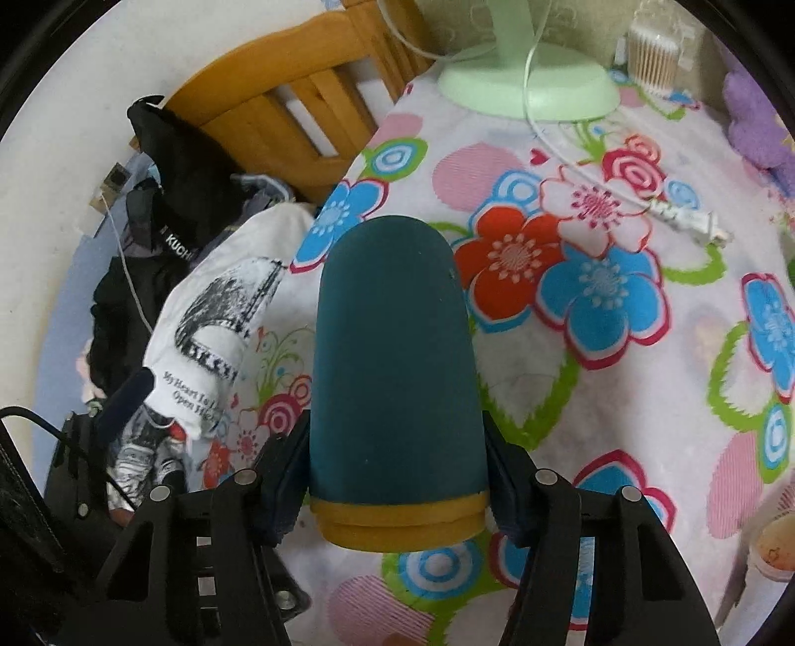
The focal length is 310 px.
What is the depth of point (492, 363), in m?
0.132
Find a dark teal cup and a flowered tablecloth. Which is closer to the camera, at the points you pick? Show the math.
Dark teal cup: pixel (395, 378), depth ≈ 8.4 cm
Flowered tablecloth: pixel (621, 318), depth ≈ 11.5 cm
Comparison: 8.4 < 11.5
Closer to the camera: dark teal cup
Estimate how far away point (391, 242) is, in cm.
10.0
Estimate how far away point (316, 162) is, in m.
0.540
